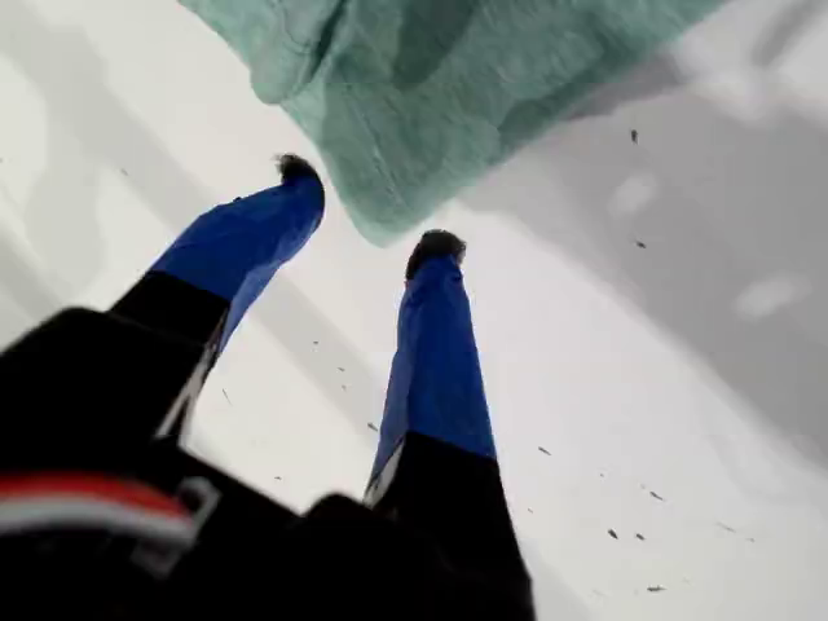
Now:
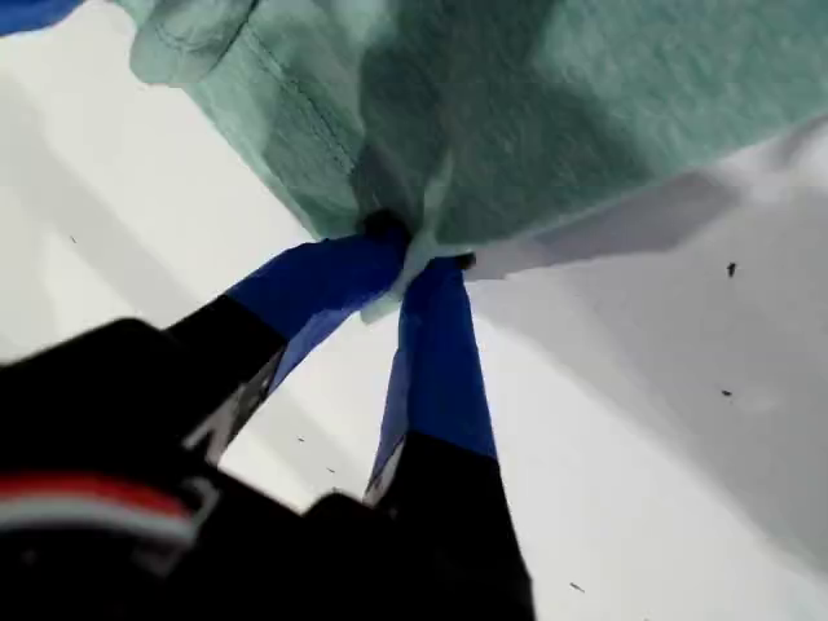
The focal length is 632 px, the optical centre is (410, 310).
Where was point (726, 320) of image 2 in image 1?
[698, 193]
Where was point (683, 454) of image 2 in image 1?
[665, 328]
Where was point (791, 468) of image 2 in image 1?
[754, 332]
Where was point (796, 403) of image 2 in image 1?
[756, 267]
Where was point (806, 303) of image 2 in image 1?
[761, 171]
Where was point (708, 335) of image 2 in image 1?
[683, 209]
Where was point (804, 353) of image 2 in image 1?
[761, 219]
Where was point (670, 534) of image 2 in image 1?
[655, 410]
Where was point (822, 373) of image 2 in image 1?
[776, 236]
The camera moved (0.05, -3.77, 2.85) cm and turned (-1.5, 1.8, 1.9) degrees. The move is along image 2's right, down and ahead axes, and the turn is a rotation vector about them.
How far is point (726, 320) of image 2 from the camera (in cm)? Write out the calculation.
In image 1: (698, 193)
Lens distortion: small
Corrected for the turn = (698, 193) rotated by (1.5, -1.8, -1.9) degrees = (672, 168)
Shift in y = 168 − 320 = -152 px
Pixels from centre = 168 − 310 = -142 px
Depth = (focal length × move down − pixels from centre × move ahead) / shift = (632 × (-3.77) − (-142) × 2.85) / (-152) = (-2382.64 − (-404.7)) / (-152) = -1977.94 / (-152) = 13.0 cm
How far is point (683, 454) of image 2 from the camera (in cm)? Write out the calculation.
In image 1: (665, 328)
Lens distortion: small
Corrected for the turn = (665, 328) rotated by (1.5, -1.8, -1.9) degrees = (642, 303)
Shift in y = 303 − 454 = -151 px
Pixels from centre = 303 − 310 = -7 px
Depth = (focal length × move down − pixels from centre × move ahead) / shift = (632 × (-3.77) − (-7) × 2.85) / (-151) = (-2382.64 − (-19.95)) / (-151) = -2362.69 / (-151) = 15.6 cm
